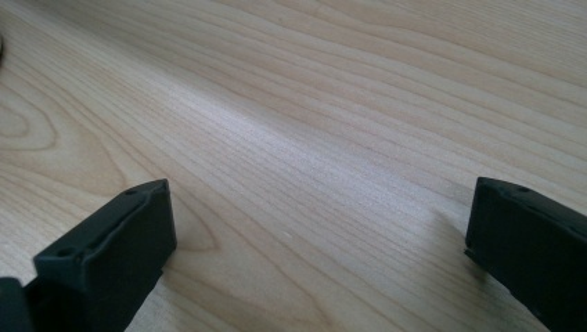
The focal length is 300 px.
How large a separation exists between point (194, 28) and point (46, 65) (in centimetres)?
7.0

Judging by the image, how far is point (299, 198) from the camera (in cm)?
11.5

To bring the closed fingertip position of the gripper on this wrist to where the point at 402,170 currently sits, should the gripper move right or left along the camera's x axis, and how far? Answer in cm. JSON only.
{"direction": "right", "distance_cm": 3.5}

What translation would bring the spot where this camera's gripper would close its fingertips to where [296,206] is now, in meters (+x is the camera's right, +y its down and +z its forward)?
(-0.007, 0.009, 0.002)

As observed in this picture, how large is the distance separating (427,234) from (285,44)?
4.26 inches

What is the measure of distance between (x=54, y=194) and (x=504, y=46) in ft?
0.704

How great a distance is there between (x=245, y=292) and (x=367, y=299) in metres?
0.041

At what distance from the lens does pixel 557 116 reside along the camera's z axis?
13.3 centimetres

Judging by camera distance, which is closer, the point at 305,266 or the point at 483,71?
the point at 305,266

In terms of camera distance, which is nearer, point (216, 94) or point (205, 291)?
point (205, 291)

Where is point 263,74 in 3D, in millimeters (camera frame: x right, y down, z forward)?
(-14, -43, 140)

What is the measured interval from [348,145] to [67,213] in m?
0.110

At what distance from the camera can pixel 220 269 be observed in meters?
0.105

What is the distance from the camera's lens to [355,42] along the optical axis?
0.152 metres

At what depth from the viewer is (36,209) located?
11.0 cm

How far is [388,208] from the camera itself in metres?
0.114

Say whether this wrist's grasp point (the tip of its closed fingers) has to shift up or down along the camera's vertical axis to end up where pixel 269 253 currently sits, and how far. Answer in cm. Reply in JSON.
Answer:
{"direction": "down", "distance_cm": 2.5}

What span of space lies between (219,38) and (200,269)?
0.361 feet

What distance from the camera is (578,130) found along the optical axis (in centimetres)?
13.0

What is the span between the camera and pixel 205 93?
13.4cm

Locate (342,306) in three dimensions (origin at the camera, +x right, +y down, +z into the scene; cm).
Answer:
(1.7, 4.7, 10.0)

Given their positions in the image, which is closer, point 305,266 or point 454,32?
point 305,266

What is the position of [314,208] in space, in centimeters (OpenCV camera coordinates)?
(0.8, 1.6, 11.4)

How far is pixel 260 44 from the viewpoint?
0.488 feet

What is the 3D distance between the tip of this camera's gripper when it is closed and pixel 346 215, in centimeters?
1.7
